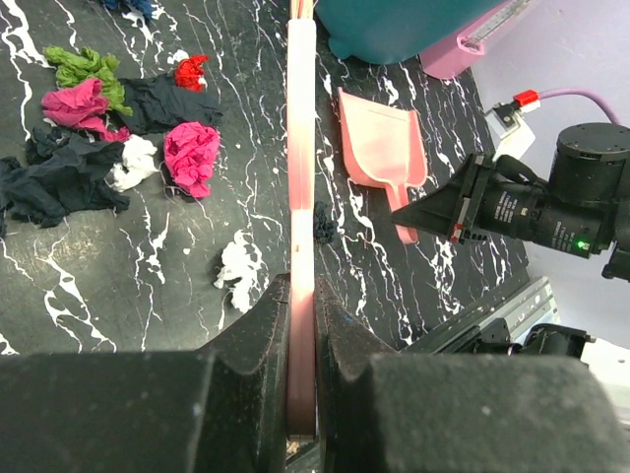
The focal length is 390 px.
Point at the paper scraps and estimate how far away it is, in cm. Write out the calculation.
Location: (192, 159)
Opposite edges: (163, 153), (213, 163)
Span in the image = √((213 - 163)² + (163 - 153)²) = 51 px
True span ≈ 4.5 cm
Depth = focal length · true span / span in the image = 390 · 4.5 / 51 = 34.4 cm
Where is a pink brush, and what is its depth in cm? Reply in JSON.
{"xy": [301, 148], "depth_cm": 13.6}
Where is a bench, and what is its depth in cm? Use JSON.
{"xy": [147, 286], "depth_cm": 33.1}
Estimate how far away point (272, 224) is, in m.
0.415
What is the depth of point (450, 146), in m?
0.643
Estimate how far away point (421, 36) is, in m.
0.480
